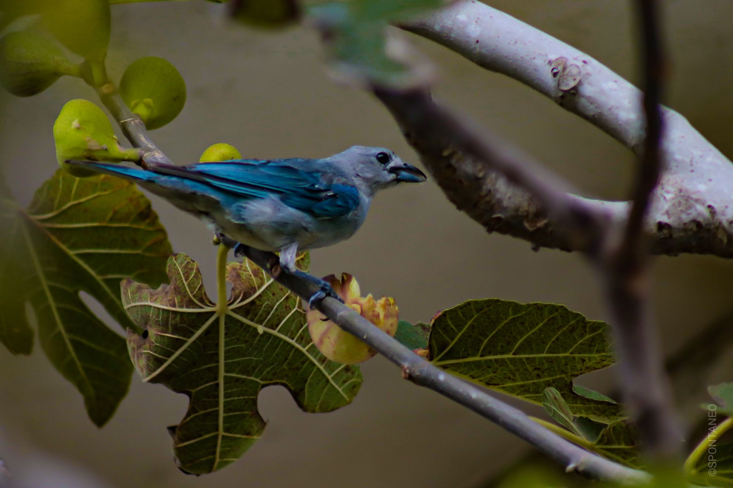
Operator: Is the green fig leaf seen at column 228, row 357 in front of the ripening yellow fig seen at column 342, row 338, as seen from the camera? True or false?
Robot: False.
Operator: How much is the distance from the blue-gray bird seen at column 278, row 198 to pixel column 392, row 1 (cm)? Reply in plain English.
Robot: Straight-line distance, the blue-gray bird seen at column 278, row 198 to pixel column 392, row 1: 28.6 centimeters.
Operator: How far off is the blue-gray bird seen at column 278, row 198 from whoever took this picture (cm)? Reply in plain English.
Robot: The distance from the camera to the blue-gray bird seen at column 278, row 198 comes out to 50.3 centimeters.
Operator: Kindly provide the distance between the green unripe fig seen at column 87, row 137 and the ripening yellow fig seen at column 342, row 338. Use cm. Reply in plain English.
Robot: The estimated distance from the ripening yellow fig seen at column 342, row 338 to the green unripe fig seen at column 87, row 137 is 14.0 centimeters.
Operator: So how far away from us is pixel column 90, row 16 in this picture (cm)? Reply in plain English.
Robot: The z-distance from the camera to pixel column 90, row 16 is 38.2 centimeters.
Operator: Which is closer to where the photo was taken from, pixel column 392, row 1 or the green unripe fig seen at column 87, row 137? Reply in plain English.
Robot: Between pixel column 392, row 1 and the green unripe fig seen at column 87, row 137, the one that comes first in depth is pixel column 392, row 1.
